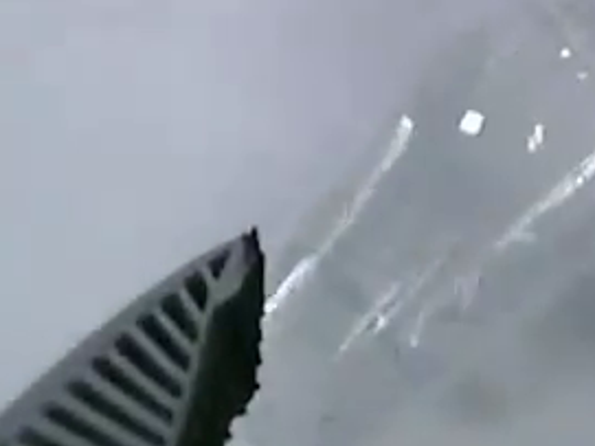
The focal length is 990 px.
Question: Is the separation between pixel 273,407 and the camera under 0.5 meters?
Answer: Yep

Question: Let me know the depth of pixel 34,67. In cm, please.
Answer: 21.8 centimeters

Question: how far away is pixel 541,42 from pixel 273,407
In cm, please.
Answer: 13.3 centimeters

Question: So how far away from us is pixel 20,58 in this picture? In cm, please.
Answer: 21.8 centimeters

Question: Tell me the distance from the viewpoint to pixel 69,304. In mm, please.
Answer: 270 millimeters

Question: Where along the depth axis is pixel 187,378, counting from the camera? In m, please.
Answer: 0.105 meters

